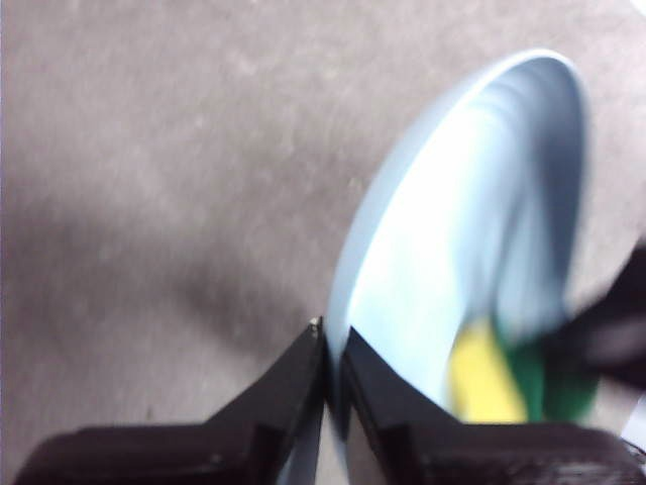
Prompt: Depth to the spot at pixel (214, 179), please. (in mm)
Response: about 352mm

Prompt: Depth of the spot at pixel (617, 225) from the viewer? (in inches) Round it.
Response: about 20in

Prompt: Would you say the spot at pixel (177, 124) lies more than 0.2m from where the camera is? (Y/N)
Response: Y

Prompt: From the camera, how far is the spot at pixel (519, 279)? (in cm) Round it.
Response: about 19cm

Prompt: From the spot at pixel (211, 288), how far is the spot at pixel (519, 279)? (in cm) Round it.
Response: about 20cm

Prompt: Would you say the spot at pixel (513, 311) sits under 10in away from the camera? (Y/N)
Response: Y

